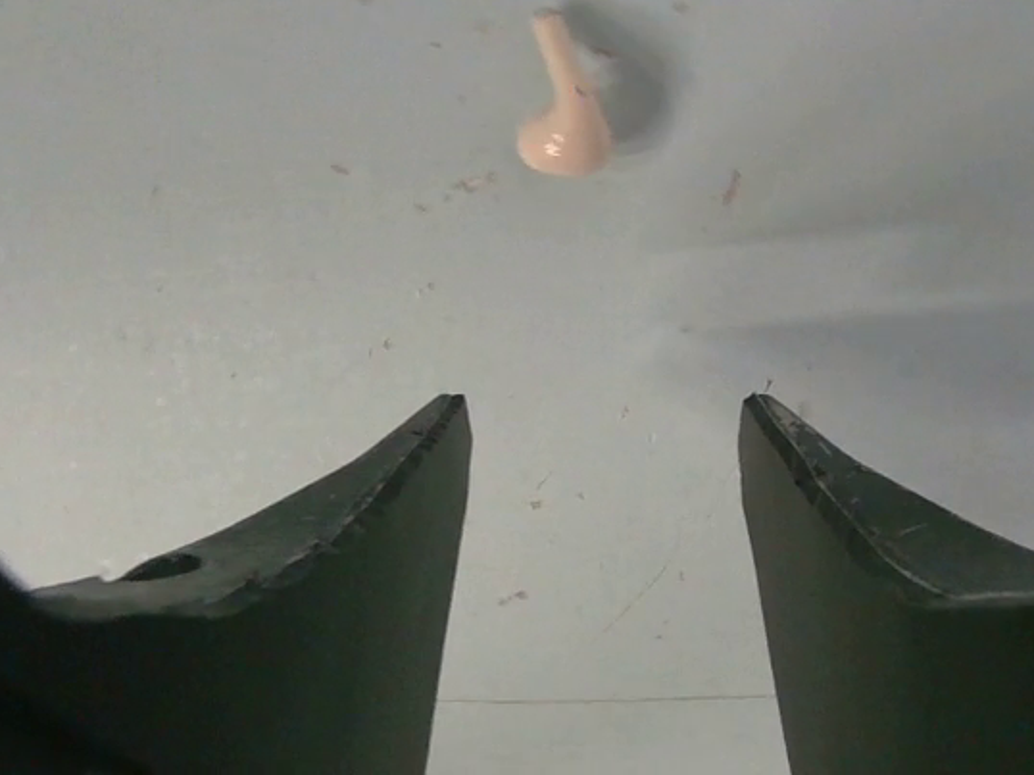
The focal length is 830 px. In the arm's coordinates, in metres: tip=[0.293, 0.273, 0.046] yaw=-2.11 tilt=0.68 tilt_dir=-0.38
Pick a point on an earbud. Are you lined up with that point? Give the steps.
Earbud: at (562, 141)
Where the gripper would land if it went straight down: (623, 365)
Offset right in the image: about -0.013 m
Offset up in the image: about 0.047 m
Image right, in the arm's axes = (cos(yaw), sin(yaw)) = (cos(-2.11), sin(-2.11)) = (-0.513, -0.858)
Image up, in the arm's axes = (-sin(yaw), cos(yaw)) = (0.858, -0.513)
Move = offset right * image right + offset up * image up = -0.013 * (-0.513, -0.858) + 0.047 * (0.858, -0.513) = (0.047, -0.013) m
New position = tip + move = (0.293, 0.273) + (0.047, -0.013) = (0.340, 0.260) m
Length of the move = sqrt(0.047^2 + (-0.013)^2) = 0.049 m
Lined up (within 0.02 m)? 0.049 >= 0.02, so no
